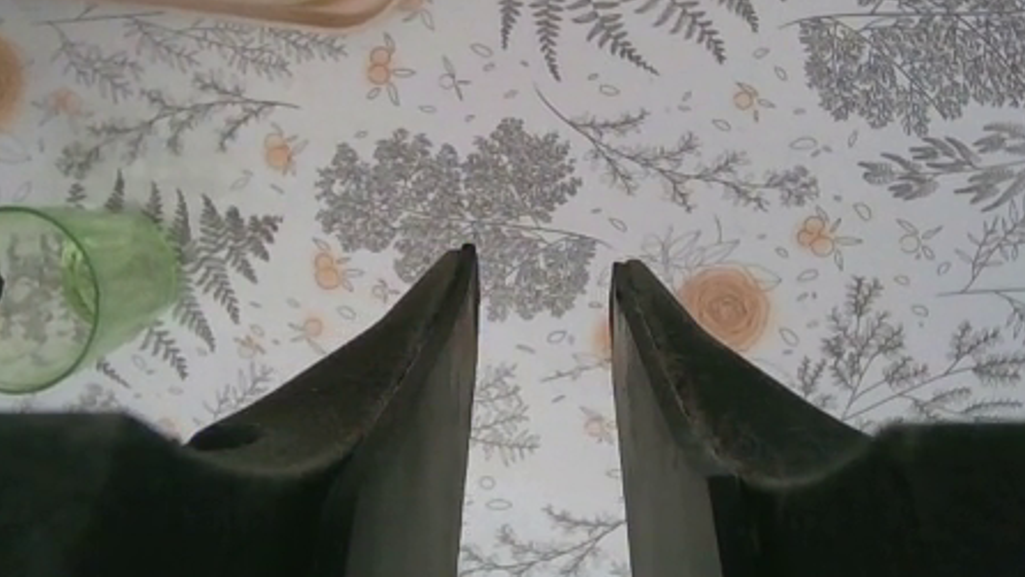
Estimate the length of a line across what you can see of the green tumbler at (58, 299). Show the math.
Actual size ≈ 7.4 cm
Edges: (58, 208), (58, 380)
Apparent size = 380 - 208 = 172 px
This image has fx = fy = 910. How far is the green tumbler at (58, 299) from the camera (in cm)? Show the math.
Distance from the camera = focal length · actual size / apparent size = 910 · 7.4 / 172 = 39.2 cm
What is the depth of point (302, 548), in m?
0.05
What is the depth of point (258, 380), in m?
0.42
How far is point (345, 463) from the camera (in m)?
0.07
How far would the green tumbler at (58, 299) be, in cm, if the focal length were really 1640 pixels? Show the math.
Distance from the camera = focal length · actual size / apparent size = 1640 · 7.4 / 172 = 70.6 cm
